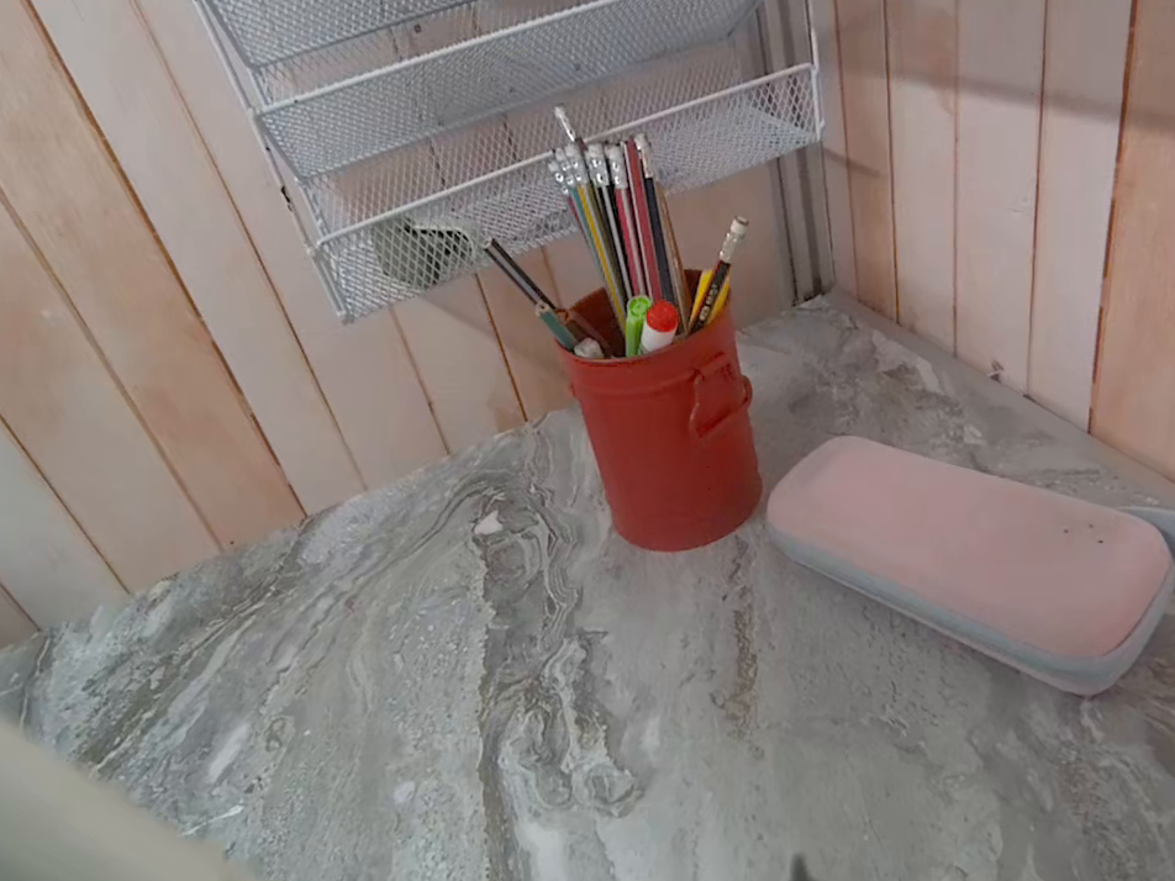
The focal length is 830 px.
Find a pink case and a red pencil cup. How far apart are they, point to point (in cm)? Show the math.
Pink case: pixel (1038, 575), depth ≈ 33.3 cm
Red pencil cup: pixel (668, 405), depth ≈ 41.4 cm
Offset in the image plane ≈ 16.6 cm
Depth offset = 41.4 − 33.3 = 8.1 cm
Total distance = √(offset in the image plane² + depth offset²) = √(16.6² + 8.1²) = 18.5 cm
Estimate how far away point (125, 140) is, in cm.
50.1
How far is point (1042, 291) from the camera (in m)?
0.485
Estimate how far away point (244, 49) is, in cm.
44.8
